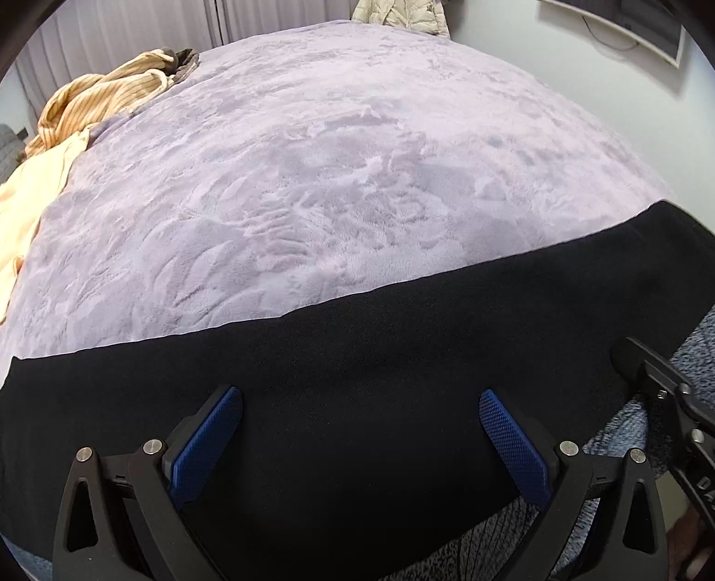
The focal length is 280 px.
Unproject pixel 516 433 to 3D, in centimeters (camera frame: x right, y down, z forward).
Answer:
(5.5, 4.9, 7.9)

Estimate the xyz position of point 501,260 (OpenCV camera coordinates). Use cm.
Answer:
(8.8, -1.9, 15.9)

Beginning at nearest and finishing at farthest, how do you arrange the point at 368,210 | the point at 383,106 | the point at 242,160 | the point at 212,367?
the point at 212,367, the point at 368,210, the point at 242,160, the point at 383,106

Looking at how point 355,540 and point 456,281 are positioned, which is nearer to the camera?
point 355,540

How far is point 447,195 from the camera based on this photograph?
0.651ft

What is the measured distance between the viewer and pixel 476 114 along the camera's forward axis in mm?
283

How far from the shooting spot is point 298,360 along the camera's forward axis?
130 millimetres

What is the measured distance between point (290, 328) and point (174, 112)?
1.457 ft

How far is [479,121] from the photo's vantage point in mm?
272

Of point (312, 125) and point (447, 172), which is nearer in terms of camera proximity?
point (447, 172)

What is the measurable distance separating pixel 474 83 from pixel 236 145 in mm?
360

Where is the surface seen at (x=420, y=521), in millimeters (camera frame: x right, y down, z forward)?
(27, 97, 89)

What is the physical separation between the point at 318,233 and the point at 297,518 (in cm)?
16.0

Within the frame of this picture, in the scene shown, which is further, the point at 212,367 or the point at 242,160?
the point at 242,160

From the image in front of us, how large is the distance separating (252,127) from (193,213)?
14.1 cm

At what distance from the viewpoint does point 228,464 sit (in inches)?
3.94

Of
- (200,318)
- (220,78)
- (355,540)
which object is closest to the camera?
(355,540)

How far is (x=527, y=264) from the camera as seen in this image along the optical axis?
0.158 m

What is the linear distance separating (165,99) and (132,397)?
58.9 centimetres

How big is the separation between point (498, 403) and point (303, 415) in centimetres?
8.4

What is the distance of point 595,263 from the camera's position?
0.159 meters

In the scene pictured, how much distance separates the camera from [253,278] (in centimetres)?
16.1

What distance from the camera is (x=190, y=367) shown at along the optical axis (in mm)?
125
